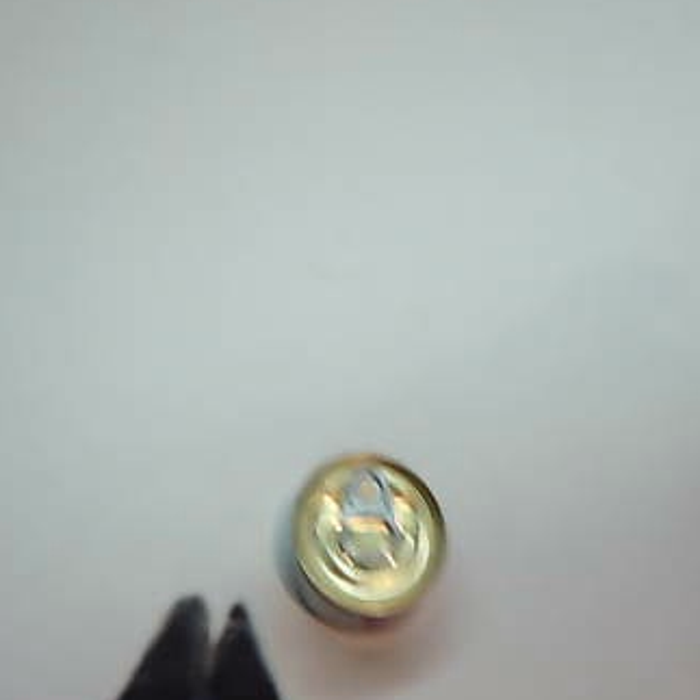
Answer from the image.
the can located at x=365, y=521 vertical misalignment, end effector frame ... 146 mm down
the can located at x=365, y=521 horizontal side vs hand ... right
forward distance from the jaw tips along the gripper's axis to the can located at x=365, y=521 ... 165 mm
